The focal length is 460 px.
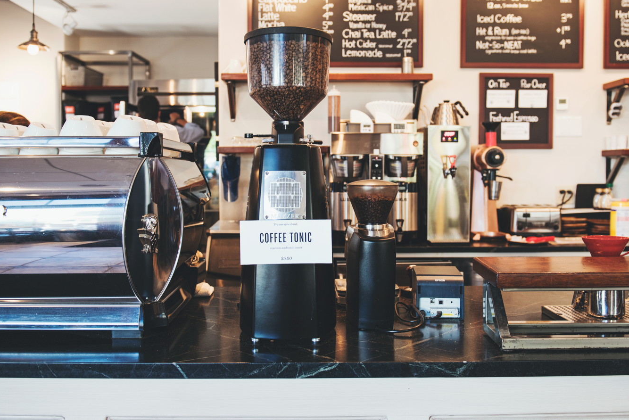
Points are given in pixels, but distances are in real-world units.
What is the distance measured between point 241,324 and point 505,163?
8.12ft

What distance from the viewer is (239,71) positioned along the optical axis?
2.77 metres

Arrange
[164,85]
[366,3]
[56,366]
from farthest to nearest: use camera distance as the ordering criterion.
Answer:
[164,85]
[366,3]
[56,366]

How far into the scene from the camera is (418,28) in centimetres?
291

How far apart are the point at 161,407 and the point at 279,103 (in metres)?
0.70

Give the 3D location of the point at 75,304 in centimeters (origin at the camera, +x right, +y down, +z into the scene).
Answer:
(-53, 21, 105)

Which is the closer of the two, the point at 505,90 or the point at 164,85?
the point at 505,90

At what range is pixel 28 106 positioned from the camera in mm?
5186

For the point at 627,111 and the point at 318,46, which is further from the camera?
the point at 627,111

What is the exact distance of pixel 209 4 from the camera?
179 inches

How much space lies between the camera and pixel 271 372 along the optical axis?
36.3 inches

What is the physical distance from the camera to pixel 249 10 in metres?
2.90

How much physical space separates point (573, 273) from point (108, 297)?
1.02 meters

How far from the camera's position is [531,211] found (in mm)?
2639

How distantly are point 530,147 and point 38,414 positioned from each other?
292 centimetres

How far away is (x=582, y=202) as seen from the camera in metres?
2.98

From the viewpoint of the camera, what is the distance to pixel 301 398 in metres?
0.97

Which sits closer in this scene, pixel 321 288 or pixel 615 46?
pixel 321 288

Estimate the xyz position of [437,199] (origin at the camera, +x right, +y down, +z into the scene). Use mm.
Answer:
(702, -60, 2572)

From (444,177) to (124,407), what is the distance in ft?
6.70

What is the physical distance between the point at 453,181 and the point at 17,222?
2130 mm

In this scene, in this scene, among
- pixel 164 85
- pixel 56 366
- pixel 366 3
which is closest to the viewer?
pixel 56 366

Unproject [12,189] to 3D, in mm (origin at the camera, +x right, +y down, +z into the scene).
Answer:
(-662, -46, 1025)
